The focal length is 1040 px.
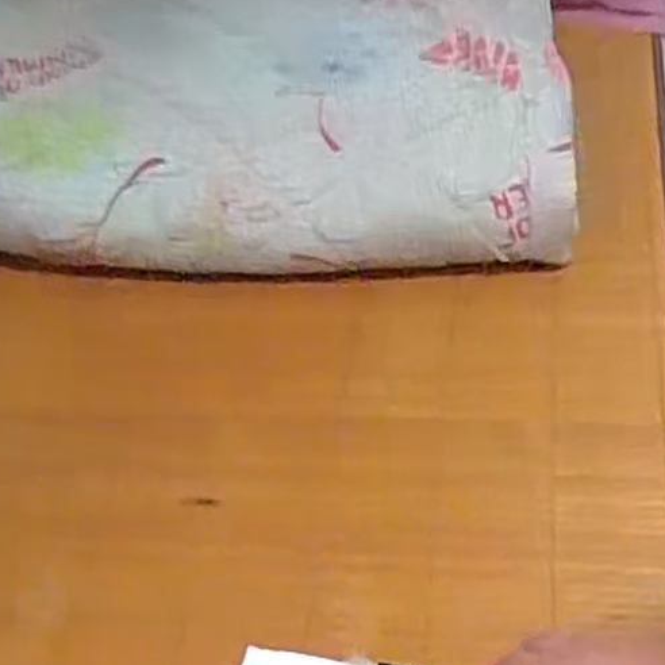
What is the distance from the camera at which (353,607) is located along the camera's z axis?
678mm

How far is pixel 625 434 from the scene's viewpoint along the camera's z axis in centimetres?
75.1

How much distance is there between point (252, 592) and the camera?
0.682m

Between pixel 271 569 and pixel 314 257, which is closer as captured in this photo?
pixel 271 569

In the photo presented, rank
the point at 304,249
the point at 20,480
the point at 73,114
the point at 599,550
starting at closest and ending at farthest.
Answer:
the point at 599,550 < the point at 20,480 < the point at 304,249 < the point at 73,114

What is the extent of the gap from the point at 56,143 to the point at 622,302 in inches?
19.53

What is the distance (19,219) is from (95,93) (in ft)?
0.503

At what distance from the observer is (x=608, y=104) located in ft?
3.973

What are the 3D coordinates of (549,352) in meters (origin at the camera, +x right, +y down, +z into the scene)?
(0.172, 0.016, 0.819)

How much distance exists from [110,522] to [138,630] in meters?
0.083

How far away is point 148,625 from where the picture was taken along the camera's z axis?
0.674 meters

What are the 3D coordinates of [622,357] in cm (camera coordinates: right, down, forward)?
(22.6, 2.0, 80.4)

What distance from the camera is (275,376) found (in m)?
0.812

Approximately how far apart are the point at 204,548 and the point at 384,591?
126 millimetres

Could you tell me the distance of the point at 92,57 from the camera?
0.992m

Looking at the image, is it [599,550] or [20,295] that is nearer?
[599,550]

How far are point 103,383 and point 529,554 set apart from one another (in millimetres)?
355

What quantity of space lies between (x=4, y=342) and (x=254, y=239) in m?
0.219

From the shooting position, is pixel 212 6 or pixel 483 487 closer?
pixel 483 487

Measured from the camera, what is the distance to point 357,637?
0.670 meters

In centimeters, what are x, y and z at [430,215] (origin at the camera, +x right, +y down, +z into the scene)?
(7.8, -9.2, 82.5)

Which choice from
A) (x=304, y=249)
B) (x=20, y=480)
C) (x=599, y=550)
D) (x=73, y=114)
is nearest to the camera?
(x=599, y=550)

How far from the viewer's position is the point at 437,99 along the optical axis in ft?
2.997
